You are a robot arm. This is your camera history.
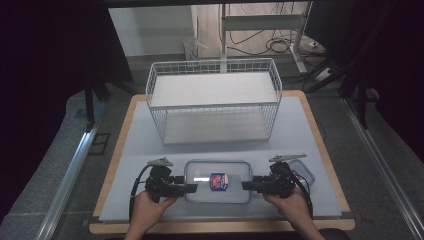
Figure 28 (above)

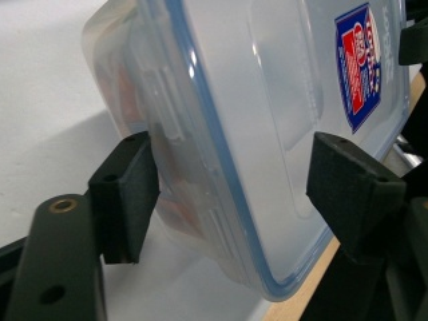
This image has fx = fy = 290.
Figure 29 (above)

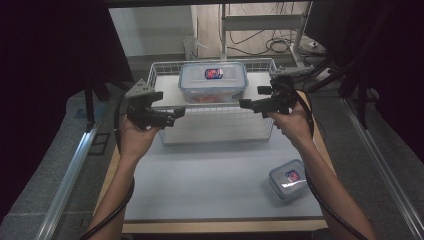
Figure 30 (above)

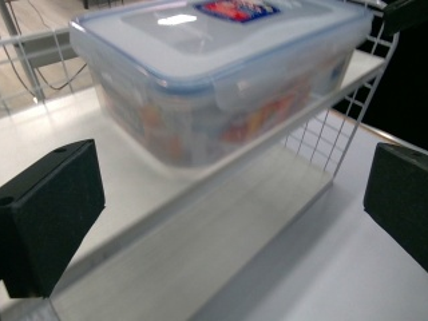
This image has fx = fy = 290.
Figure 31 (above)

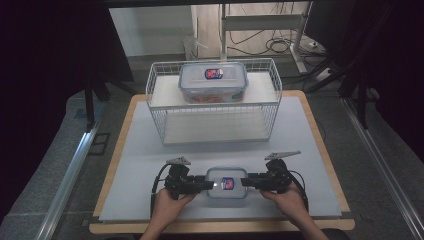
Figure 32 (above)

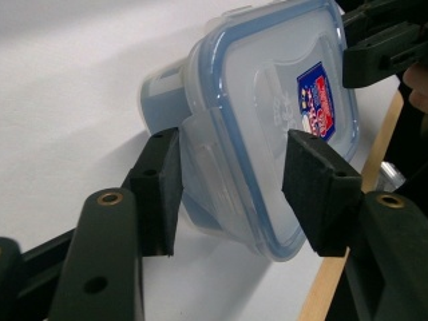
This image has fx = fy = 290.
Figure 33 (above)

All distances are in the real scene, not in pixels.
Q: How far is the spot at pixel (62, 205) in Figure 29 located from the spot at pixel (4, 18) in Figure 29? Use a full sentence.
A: The real-world distance between the spot at pixel (62, 205) in Figure 29 and the spot at pixel (4, 18) in Figure 29 is approximately 13.9 cm.
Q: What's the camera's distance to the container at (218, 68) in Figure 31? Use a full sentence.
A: The estimated depth of the container at (218, 68) in Figure 31 from the camera is 15.6 cm.
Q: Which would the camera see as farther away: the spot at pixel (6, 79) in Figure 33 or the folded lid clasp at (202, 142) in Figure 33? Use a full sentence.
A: As for the spot at pixel (6, 79) in Figure 33 and the folded lid clasp at (202, 142) in Figure 33, the farther away is the spot at pixel (6, 79) in Figure 33.
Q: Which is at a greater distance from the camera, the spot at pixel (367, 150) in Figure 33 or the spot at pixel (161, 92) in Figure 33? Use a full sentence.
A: Of the spot at pixel (367, 150) in Figure 33 and the spot at pixel (161, 92) in Figure 33, the more distant from the viewpoint is the spot at pixel (367, 150) in Figure 33.
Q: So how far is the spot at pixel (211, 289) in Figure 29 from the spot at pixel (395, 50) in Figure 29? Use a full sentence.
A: Measured point to point, the spot at pixel (211, 289) in Figure 29 and the spot at pixel (395, 50) in Figure 29 are 20.4 cm apart.
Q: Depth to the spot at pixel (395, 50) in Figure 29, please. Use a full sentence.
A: From the look of it, the spot at pixel (395, 50) in Figure 29 is 20.6 cm from the camera.
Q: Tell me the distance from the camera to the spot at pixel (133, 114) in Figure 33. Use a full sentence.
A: From where the picture was taken, the spot at pixel (133, 114) in Figure 33 is about 15.4 cm away.
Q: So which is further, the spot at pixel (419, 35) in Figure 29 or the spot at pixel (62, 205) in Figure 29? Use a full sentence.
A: Ranking the spot at pixel (419, 35) in Figure 29 and the spot at pixel (62, 205) in Figure 29 by depth, the farther comes out as the spot at pixel (419, 35) in Figure 29.
